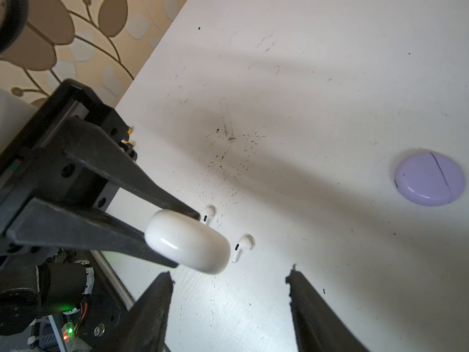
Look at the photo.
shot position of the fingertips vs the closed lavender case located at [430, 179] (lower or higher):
lower
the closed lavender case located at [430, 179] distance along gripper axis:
96 mm
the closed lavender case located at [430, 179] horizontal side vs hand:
right
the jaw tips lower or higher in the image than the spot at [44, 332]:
higher
